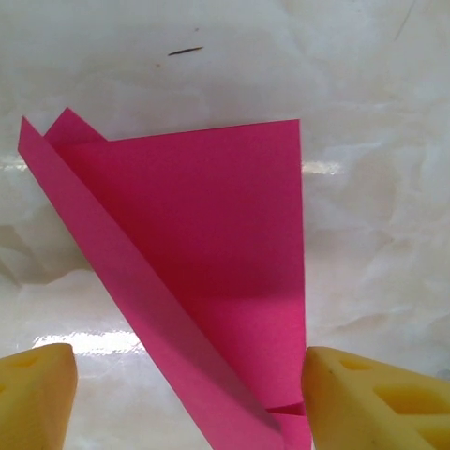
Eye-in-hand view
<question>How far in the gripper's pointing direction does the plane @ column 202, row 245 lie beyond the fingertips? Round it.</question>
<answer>0.03 m from the fingertips.</answer>
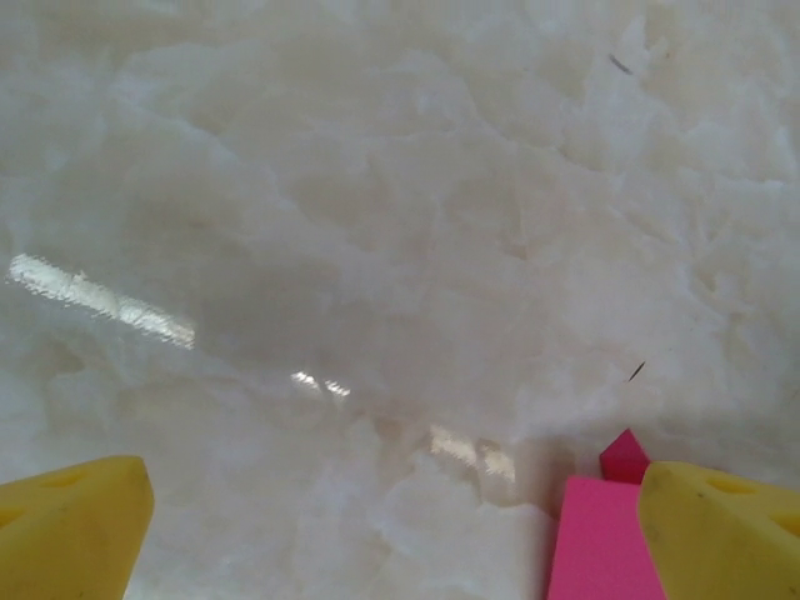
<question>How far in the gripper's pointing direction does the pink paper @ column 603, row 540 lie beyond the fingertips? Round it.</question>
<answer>0.04 m from the fingertips.</answer>
